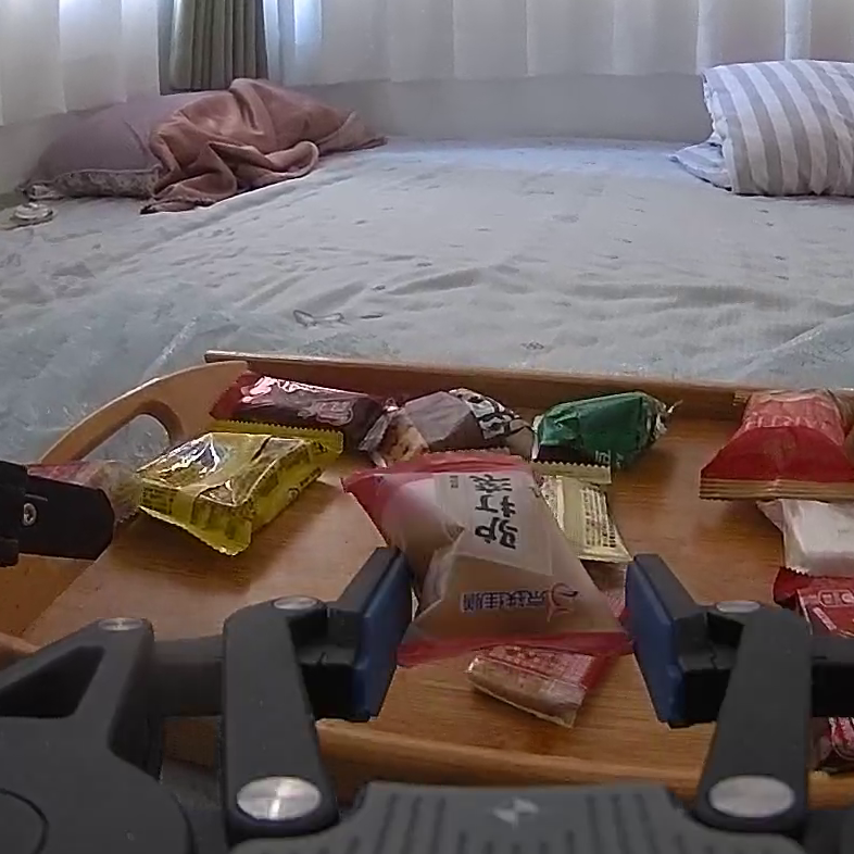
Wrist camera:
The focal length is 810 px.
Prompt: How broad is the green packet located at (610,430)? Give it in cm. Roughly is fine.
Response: It's about 3 cm across.

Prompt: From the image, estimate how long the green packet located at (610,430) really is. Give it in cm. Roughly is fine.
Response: I'd put the green packet located at (610,430) at 6 cm.

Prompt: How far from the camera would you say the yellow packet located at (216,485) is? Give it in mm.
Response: Looks like 306 mm.

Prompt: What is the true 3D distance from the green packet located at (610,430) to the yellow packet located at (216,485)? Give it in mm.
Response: Estimated: 165 mm.

